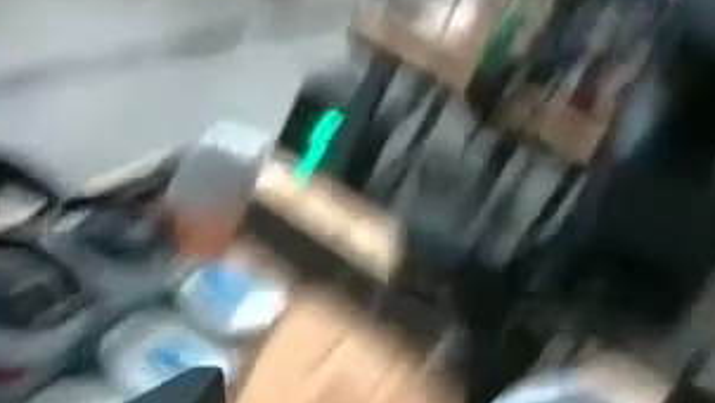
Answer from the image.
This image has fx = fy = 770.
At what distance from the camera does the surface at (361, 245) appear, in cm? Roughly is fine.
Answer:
82 cm
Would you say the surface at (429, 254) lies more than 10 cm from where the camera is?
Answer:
yep
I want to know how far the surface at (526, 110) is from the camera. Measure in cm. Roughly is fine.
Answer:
172 cm
